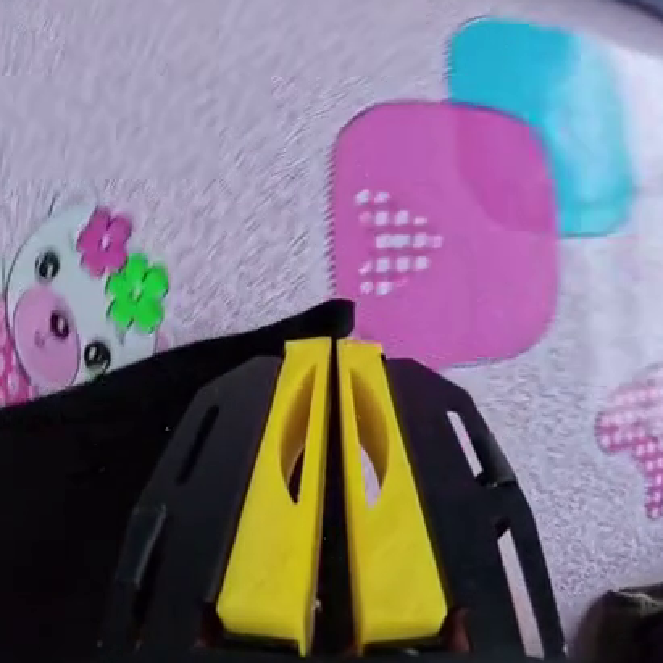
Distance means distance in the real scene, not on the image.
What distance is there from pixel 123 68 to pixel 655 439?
15.09 inches

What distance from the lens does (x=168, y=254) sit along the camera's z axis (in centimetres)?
22.0

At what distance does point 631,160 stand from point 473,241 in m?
0.125

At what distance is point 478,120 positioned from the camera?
23.0cm

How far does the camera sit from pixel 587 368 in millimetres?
228

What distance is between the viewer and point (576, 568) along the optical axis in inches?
8.92

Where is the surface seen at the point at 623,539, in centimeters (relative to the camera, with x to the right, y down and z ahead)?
(18.4, 12.8, 23.0)

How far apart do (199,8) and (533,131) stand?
0.674ft

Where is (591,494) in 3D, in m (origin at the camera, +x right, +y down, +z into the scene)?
(0.152, 0.094, 0.228)

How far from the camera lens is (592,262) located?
0.230 meters

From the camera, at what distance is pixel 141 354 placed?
22.1 cm

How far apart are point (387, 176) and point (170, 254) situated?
0.119 m

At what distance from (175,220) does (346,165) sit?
3.64 inches

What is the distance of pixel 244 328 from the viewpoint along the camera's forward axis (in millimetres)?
224

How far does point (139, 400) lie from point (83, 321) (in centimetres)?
5.2

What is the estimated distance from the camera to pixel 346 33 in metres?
0.224

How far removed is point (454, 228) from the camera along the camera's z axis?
0.752ft

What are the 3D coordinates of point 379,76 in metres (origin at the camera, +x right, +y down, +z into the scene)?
(0.027, -0.139, 0.225)
